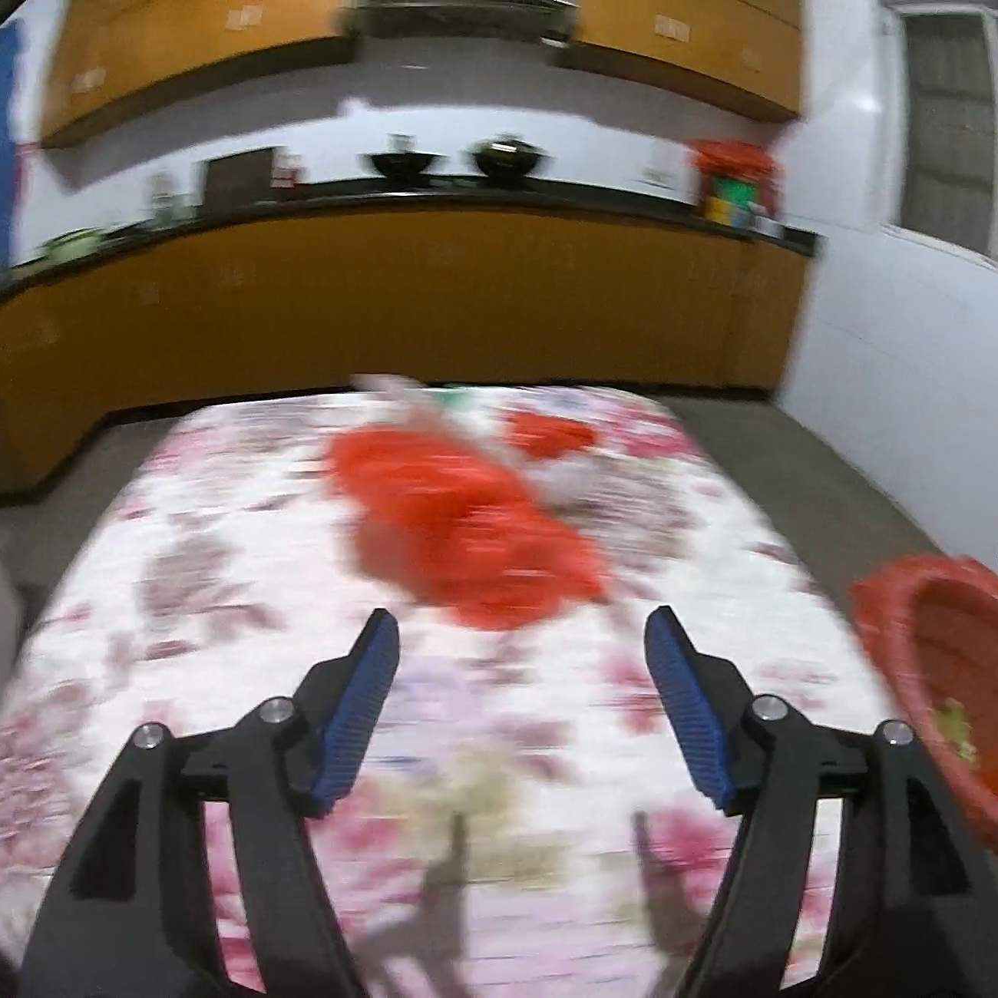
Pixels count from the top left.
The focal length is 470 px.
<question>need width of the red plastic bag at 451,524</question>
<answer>Approximately 3.5 inches</answer>
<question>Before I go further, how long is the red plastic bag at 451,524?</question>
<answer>Approximately 6.4 inches</answer>
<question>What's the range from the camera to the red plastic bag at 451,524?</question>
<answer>Approximately 9.8 inches</answer>
